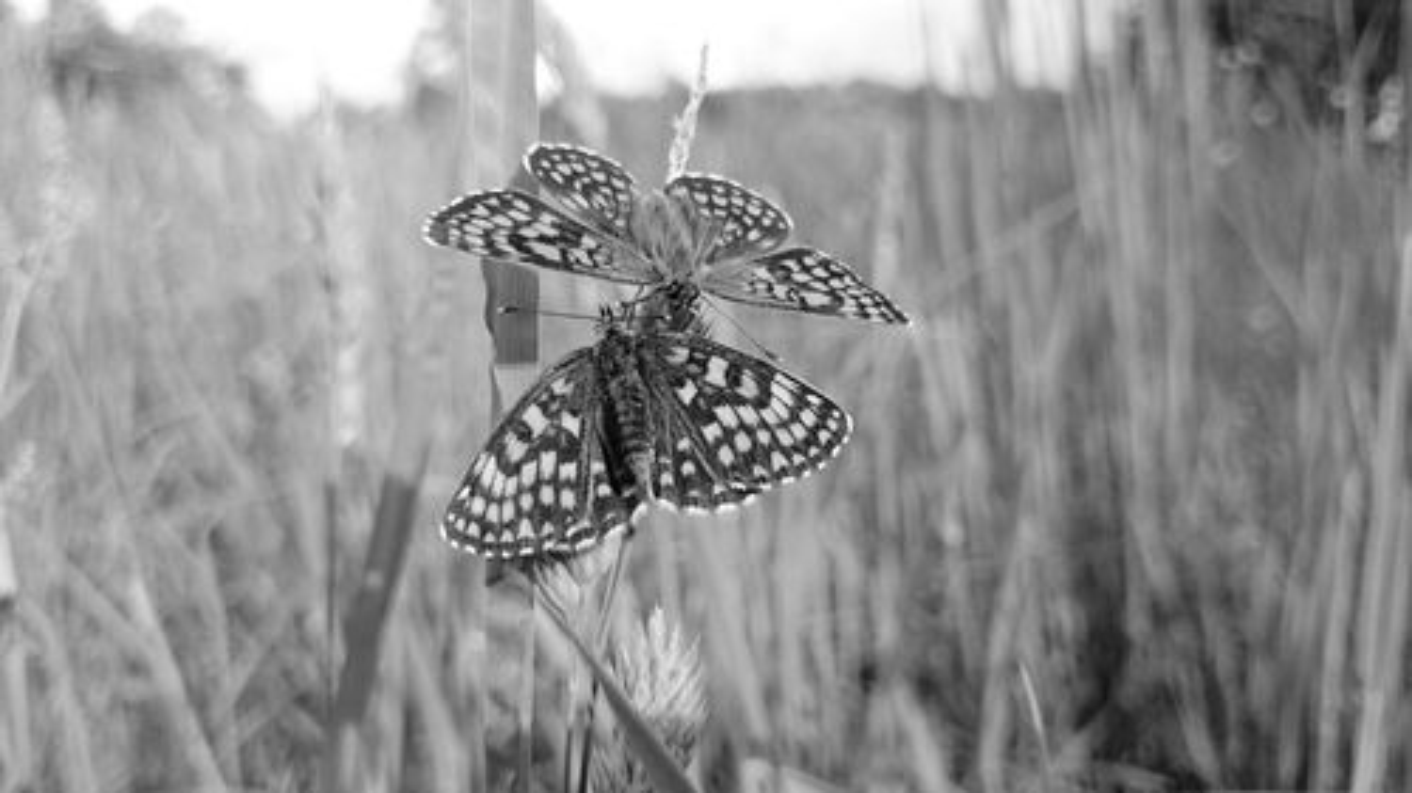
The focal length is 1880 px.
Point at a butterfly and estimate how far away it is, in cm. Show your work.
Position in the image: (656, 235)
Edges: (453, 201), (905, 314)
Size in pixels = √((905 - 453)² + (314 - 201)²) = 466 px
Physical size ≈ 3.8 cm
Distance from the camera = focal length · physical size / size in pixels = 1880 · 3.8 / 466 = 15.3 cm
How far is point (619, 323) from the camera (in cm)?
16.0
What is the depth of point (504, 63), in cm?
13.3
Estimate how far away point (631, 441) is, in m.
0.156
